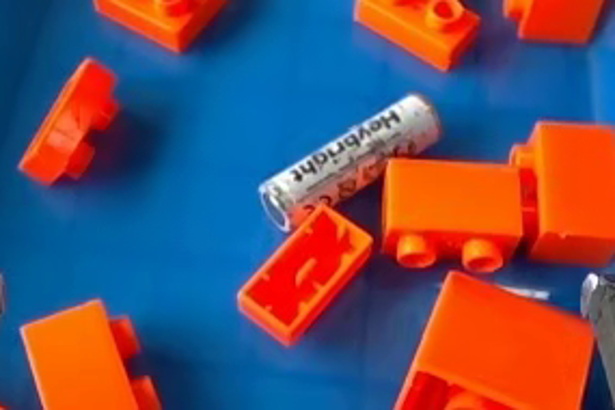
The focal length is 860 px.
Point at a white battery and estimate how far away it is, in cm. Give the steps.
Pixel: (350, 162)
Endpoints: (269, 212), (434, 110)
Size in pixels = √((434 − 269)² + (212 − 110)²) = 194 px
Actual size ≈ 4.6 cm
Depth = focal length × actual size / size in pixels = 860 × 4.6 / 194 = 20.4 cm
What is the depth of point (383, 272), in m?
0.197
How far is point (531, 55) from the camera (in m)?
0.224
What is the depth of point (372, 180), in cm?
20.3
